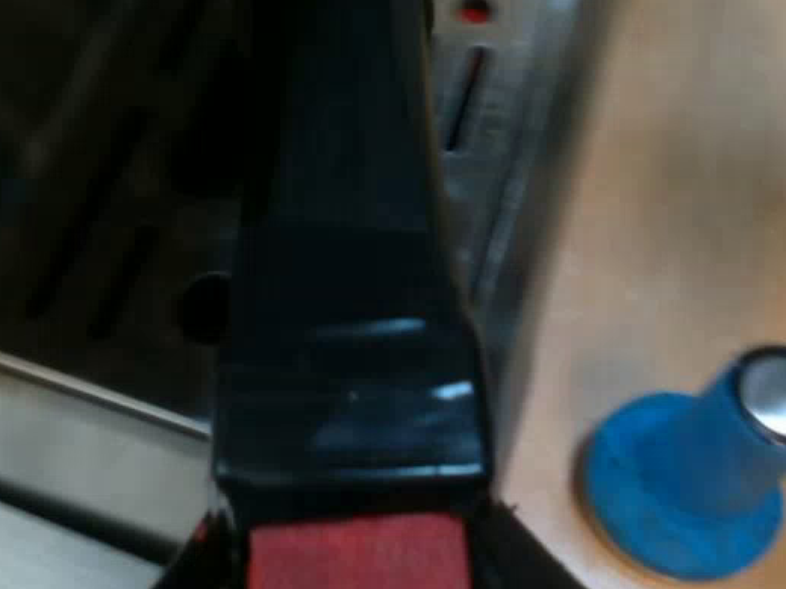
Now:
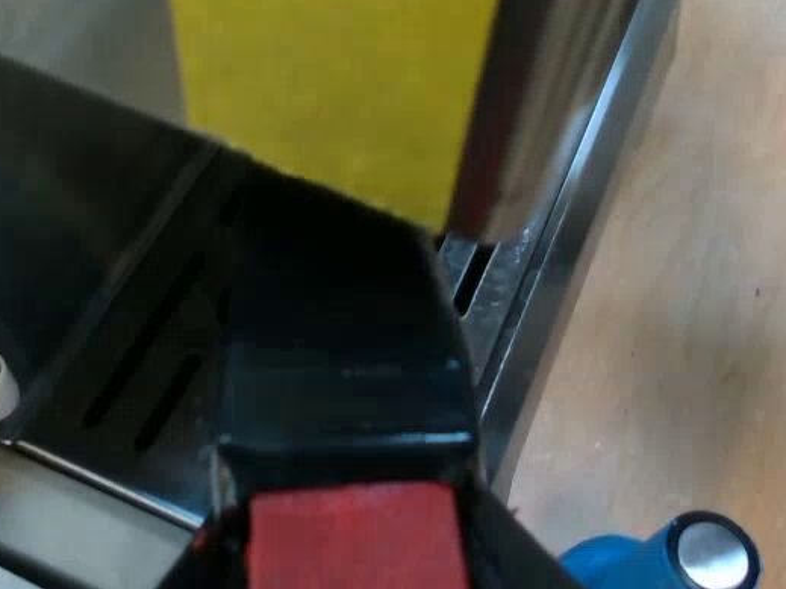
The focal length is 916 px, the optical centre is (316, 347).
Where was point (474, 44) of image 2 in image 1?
out of view
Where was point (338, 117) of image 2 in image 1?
out of view
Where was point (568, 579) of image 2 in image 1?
on the gripper
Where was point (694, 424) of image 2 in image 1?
[739, 261]
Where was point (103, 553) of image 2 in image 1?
[65, 462]
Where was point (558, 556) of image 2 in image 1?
[595, 422]
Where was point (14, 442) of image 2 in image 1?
out of view
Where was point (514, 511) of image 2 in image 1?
[541, 377]
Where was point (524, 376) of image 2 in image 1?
[543, 214]
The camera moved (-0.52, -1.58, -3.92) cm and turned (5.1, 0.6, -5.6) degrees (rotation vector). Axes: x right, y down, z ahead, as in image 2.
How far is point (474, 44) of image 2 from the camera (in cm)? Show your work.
Same point in image 1: out of view, so can't triangulate
Estimated depth ~ 6.1 cm
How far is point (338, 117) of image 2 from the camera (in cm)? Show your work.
Same point in image 1: out of view, so can't triangulate
Estimated depth ~ 7.0 cm
